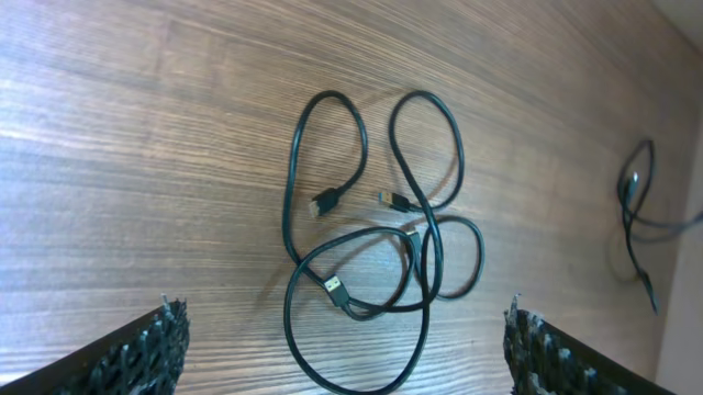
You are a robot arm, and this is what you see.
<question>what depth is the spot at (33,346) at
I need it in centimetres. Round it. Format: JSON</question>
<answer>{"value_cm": 22}</answer>
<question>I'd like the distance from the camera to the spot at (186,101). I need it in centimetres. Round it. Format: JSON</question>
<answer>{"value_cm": 25}</answer>
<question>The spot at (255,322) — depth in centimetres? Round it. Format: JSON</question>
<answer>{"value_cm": 29}</answer>
